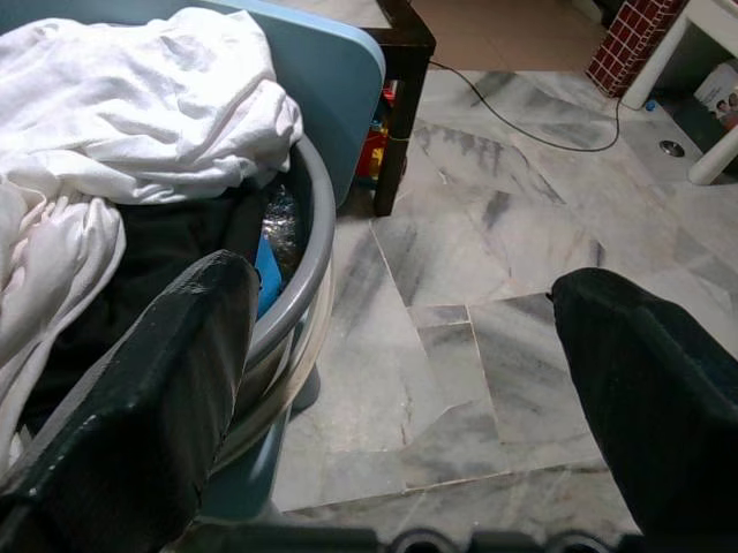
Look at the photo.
The distance from the camera to the point at (623, 91) is 1657 mm.
From the viewpoint of this photo, the point at (511, 298) is 1058 mm away.
In this image, the depth of the point at (710, 311) is roughly 1126 mm.
In the comparison between the point at (379, 31) and the point at (582, 181), the closer to the camera is the point at (379, 31).
